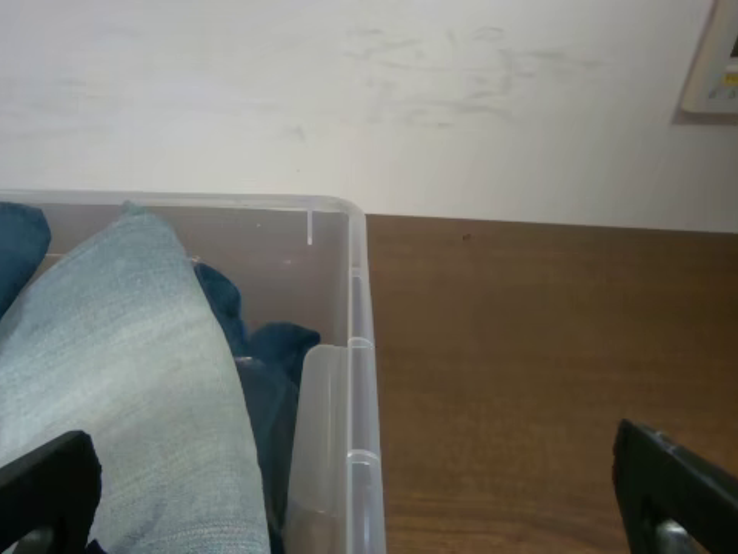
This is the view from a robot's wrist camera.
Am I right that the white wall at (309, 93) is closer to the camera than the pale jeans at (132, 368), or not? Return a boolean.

false

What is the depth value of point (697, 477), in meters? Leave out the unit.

0.075

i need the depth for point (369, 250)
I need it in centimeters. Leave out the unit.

54.5

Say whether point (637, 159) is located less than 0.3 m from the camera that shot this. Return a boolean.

false

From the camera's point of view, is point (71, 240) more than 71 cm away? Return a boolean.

false

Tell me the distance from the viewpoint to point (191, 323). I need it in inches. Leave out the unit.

8.3

